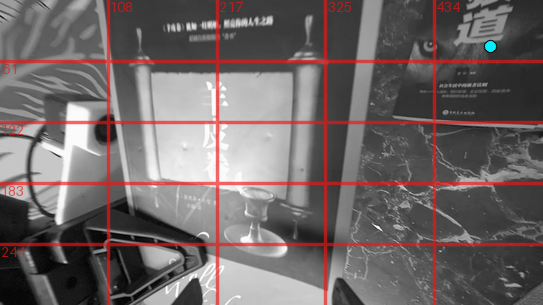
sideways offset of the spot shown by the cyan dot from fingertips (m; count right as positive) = +0.281
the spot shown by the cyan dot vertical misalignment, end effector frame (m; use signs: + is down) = -0.088
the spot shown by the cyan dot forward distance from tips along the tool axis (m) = 0.248
